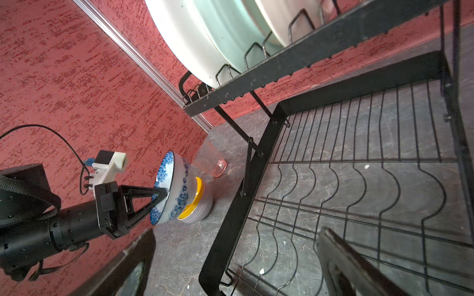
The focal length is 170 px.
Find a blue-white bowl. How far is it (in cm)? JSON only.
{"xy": [175, 178], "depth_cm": 24.7}
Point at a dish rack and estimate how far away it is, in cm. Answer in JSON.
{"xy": [354, 167], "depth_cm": 26.5}
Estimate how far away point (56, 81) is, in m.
0.549
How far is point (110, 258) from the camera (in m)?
0.574
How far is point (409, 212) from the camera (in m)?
0.194
